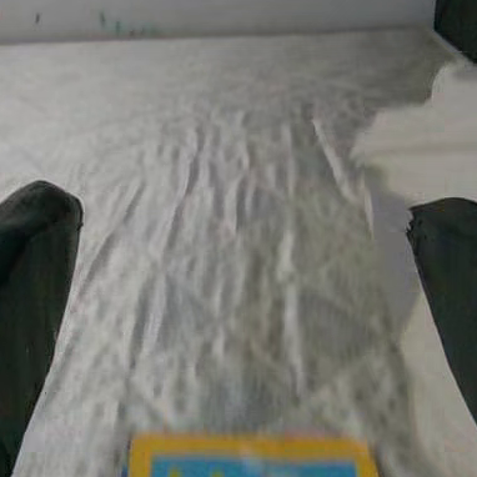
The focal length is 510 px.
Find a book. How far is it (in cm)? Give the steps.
Location: (247, 465)
Endpoints: (127, 463), (375, 463)
Apparent size = 375 − 127 = 248 px
Physical size ≈ 16.4 cm
Distance = focal length × physical size / apparent size = 510 × 16.4 / 248 = 33.7 cm
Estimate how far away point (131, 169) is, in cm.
70.8
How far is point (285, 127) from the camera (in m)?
0.793
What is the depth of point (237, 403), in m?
0.377
